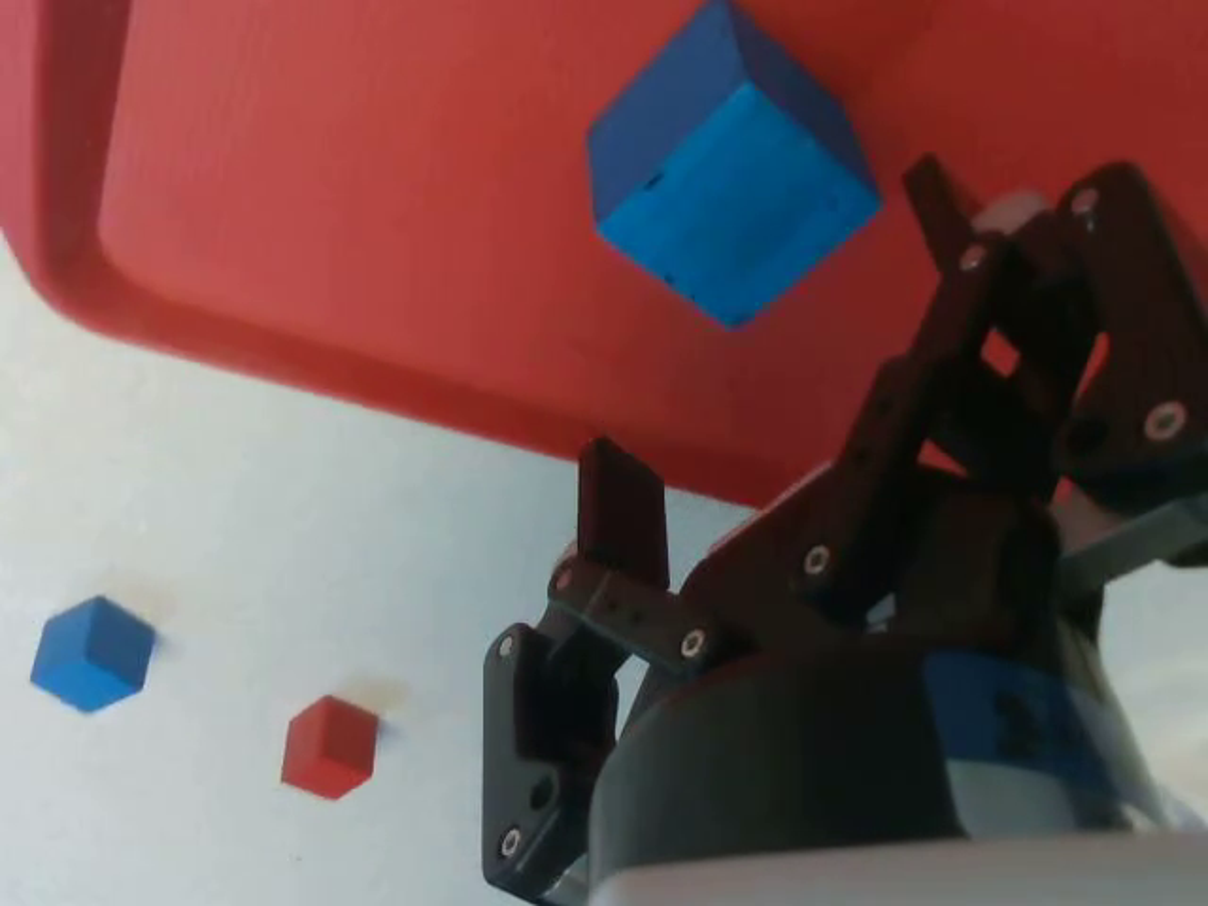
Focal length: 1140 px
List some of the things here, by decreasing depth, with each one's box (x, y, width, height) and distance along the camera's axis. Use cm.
red cube: [281, 695, 98, 105], 48.1 cm
blue cube: [30, 596, 125, 117], 42.0 cm
red tray: [0, 0, 1208, 502], 31.5 cm
blue cube: [589, 0, 291, 327], 26.1 cm

